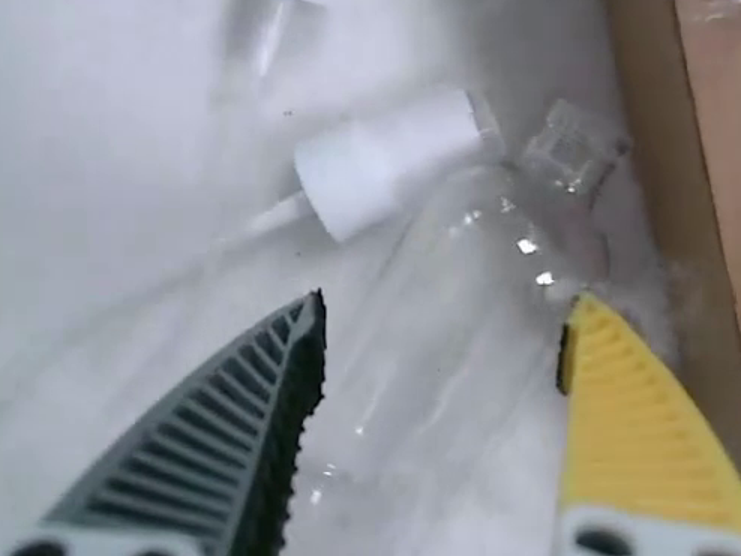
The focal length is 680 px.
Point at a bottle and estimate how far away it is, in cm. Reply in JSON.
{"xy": [459, 321], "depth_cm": 17.1}
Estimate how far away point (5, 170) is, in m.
0.175
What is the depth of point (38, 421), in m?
0.190
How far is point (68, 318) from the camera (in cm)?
18.2
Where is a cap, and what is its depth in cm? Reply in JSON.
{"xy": [363, 171], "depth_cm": 16.5}
